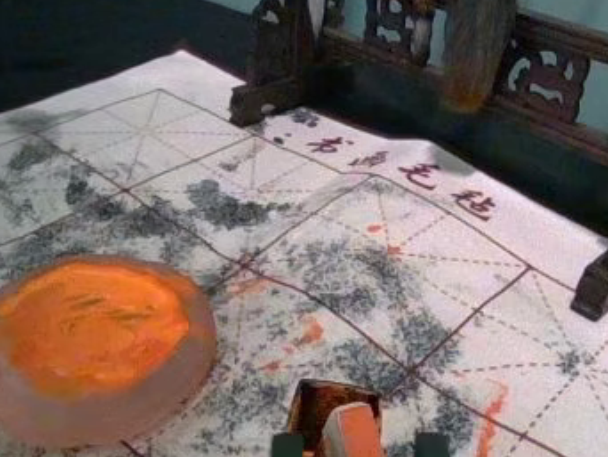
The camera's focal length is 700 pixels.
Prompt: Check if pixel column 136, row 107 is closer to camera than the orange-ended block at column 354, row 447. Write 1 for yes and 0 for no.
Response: 0

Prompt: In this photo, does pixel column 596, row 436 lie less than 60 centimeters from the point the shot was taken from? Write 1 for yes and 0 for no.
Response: 1

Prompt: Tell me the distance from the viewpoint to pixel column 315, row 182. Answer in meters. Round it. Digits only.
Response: 0.40

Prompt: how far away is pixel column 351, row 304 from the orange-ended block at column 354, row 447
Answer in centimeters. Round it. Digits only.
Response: 14

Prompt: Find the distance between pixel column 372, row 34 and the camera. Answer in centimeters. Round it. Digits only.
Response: 41

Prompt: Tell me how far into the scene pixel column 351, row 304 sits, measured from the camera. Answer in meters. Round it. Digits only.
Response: 0.30

